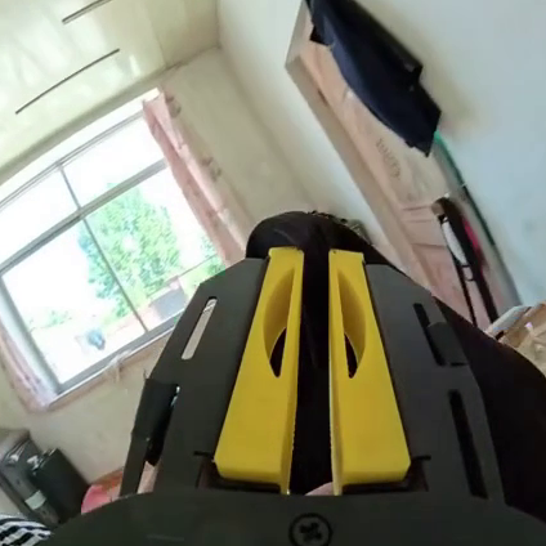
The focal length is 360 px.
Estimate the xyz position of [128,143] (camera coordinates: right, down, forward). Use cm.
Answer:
(-181.2, -156.9, 410.8)

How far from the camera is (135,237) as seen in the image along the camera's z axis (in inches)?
162.98

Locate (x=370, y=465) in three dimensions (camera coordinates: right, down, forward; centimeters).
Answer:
(1.8, 3.6, 6.1)

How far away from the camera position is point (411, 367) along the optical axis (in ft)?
0.247

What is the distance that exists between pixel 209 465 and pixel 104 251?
451.9cm

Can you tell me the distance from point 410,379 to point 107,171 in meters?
4.692

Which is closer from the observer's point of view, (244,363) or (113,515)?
(113,515)

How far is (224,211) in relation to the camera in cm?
402.4

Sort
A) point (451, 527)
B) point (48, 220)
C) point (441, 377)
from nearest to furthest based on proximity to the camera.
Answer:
point (451, 527)
point (441, 377)
point (48, 220)

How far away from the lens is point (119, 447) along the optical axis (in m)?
3.896

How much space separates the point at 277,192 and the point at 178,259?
140.4 centimetres

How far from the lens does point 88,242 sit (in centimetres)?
406.8

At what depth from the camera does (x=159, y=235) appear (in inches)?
164.05

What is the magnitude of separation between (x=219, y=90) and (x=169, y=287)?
2429 millimetres

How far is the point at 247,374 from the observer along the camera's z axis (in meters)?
0.077

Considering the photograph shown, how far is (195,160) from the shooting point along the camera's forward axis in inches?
155.73

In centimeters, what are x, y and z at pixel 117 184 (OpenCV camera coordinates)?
(-190.0, -104.8, 410.5)

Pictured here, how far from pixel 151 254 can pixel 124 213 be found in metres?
0.601

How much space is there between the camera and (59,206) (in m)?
4.007

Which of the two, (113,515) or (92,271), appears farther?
(92,271)

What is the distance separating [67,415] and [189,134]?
3690mm

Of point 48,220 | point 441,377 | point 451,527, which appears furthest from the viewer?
point 48,220

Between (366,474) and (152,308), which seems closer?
(366,474)
